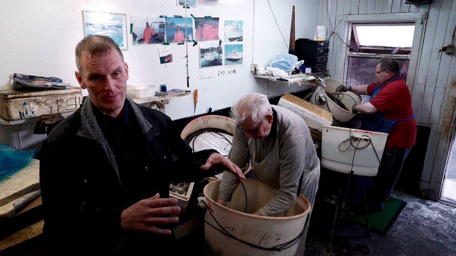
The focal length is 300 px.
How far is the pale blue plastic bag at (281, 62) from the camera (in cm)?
393.6
